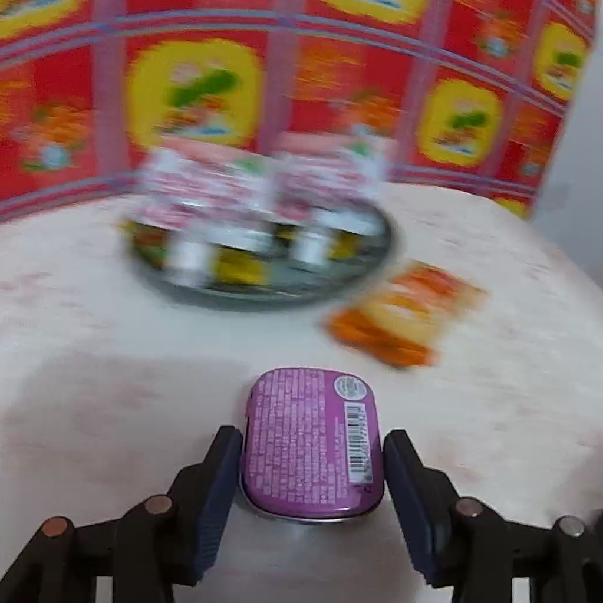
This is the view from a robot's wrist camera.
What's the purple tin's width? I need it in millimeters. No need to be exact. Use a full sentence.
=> Edge to edge, the purple tin spans 45 millimetres.
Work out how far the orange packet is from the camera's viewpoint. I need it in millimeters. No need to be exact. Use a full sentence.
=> The range from the camera to the orange packet is 161 millimetres.
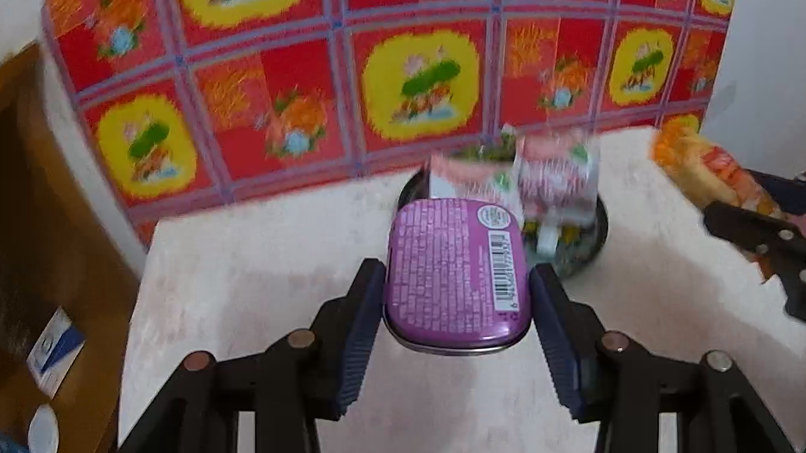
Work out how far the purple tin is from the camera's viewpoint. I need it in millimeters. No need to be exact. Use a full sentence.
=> The range from the camera to the purple tin is 110 millimetres.
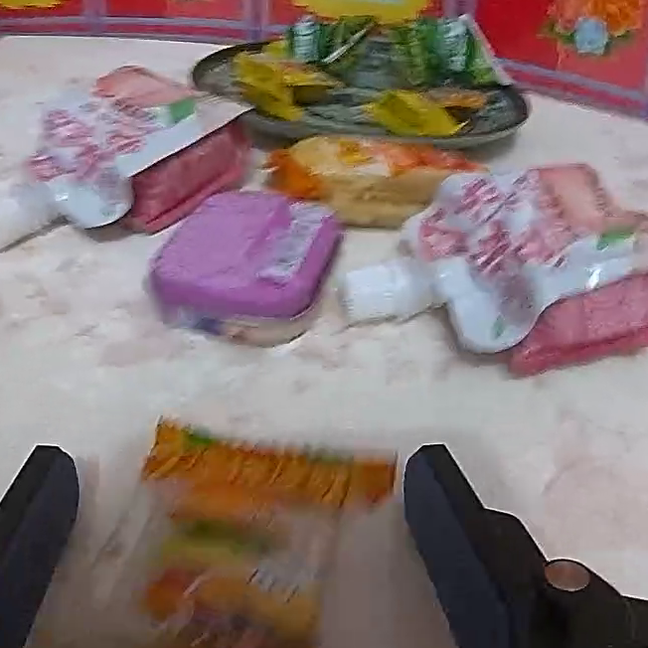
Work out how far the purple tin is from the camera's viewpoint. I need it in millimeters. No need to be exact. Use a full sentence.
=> The range from the camera to the purple tin is 162 millimetres.
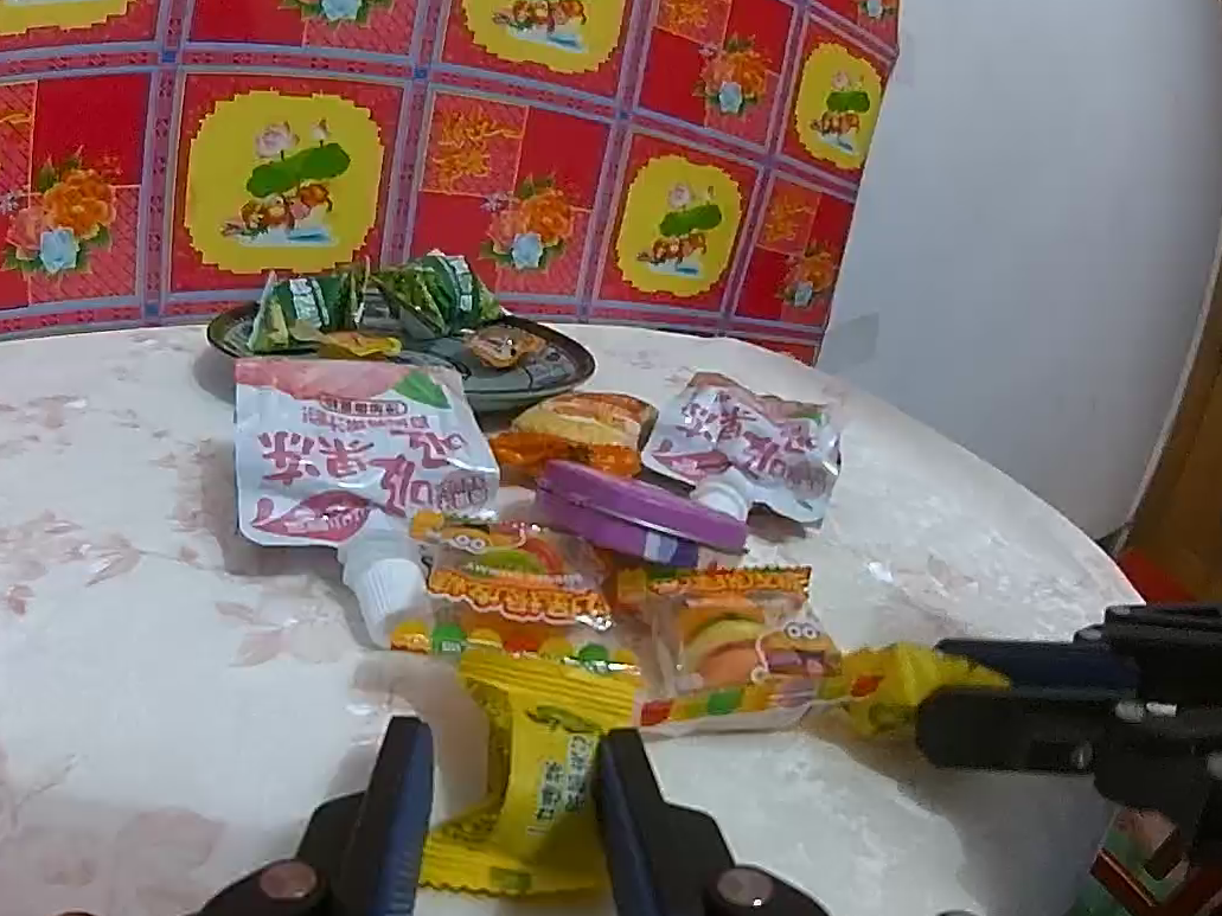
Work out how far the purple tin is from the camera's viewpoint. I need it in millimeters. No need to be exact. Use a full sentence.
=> The range from the camera to the purple tin is 170 millimetres.
